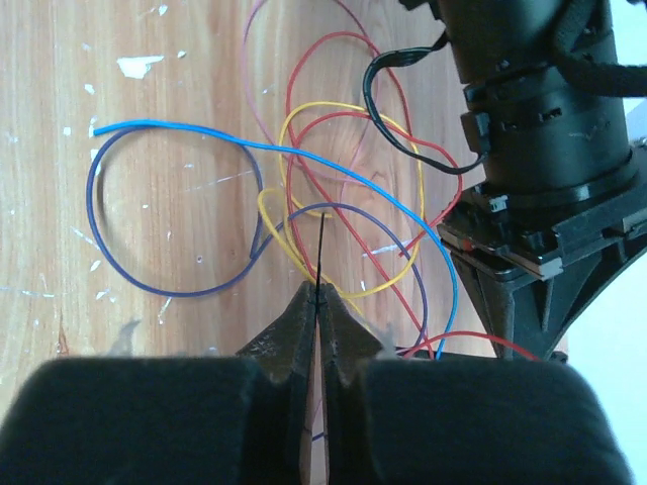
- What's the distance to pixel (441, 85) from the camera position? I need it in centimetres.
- 29.5 cm.
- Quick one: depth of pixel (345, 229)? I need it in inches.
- 8.9 in.
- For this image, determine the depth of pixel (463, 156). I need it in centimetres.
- 31.2 cm.
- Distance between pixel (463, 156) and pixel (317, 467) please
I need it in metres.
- 0.244 m.
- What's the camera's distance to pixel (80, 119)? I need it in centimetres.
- 14.0 cm.
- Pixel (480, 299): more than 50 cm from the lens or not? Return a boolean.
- False
